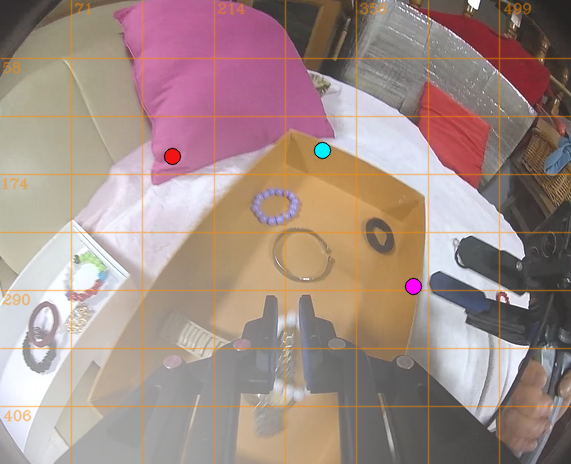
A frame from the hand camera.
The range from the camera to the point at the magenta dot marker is 17.9 cm.
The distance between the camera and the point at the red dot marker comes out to 25.3 cm.
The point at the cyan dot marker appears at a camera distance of 27.3 cm.
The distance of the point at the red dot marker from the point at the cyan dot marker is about 19.5 cm.
